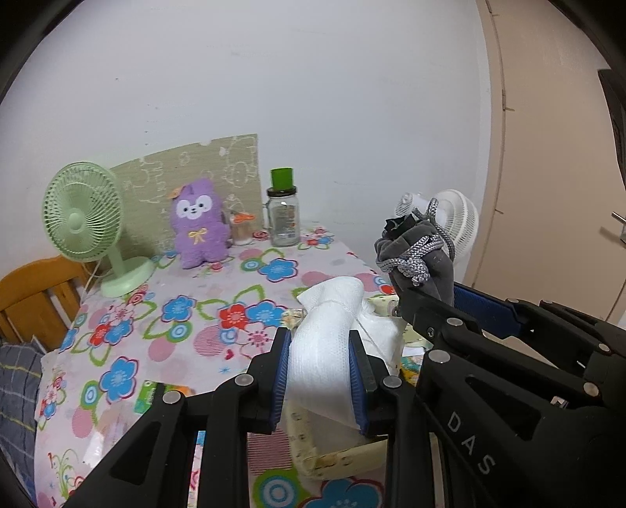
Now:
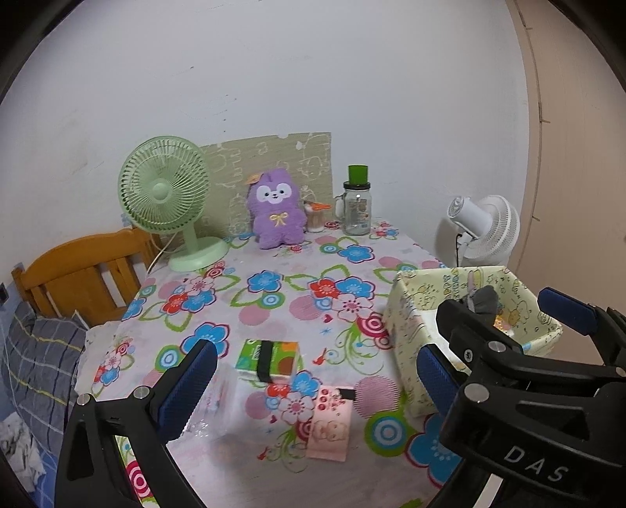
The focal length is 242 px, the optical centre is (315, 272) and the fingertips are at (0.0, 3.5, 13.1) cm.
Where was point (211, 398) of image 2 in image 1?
[114, 440]
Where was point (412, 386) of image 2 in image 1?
[304, 445]
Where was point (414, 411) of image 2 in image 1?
[310, 473]
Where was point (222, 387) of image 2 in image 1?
[123, 430]
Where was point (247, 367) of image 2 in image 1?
[142, 412]
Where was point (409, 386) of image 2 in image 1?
[301, 445]
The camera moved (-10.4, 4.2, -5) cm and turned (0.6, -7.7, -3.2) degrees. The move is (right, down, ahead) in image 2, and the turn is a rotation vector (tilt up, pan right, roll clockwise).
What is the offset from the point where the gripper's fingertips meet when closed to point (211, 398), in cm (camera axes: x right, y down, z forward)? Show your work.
Same point in image 1: (114, 440)
Lens distortion: too large to triangulate
Depth by eye ≈ 24.5 cm
Right of the camera ≈ -12.7 cm
Down from the camera ≈ 15.3 cm
From the fingertips = (right, down, depth) - fingertips = (-12.7, 15.3, 24.5) - (0.0, 3.5, 13.1) = (-12.7, 11.8, 11.4) cm
Between the fingers? no
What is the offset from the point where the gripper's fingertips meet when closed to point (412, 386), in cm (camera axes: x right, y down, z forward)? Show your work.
Same point in image 1: (304, 445)
Lens distortion: too large to triangulate
Depth by eye ≈ 21.8 cm
Right of the camera ≈ 10.1 cm
Down from the camera ≈ 11.9 cm
From the fingertips = (right, down, depth) - fingertips = (10.1, 11.9, 21.8) - (0.0, 3.5, 13.1) = (10.1, 8.4, 8.7) cm
Between the fingers? no
